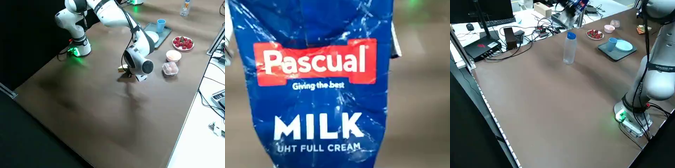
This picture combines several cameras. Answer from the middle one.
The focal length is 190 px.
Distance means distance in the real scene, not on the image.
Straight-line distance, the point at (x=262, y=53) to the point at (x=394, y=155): 0.565 m.
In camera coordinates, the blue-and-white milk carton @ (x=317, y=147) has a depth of 0.083 m.
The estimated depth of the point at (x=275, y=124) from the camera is 0.081 m.
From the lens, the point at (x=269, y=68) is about 0.078 m away.
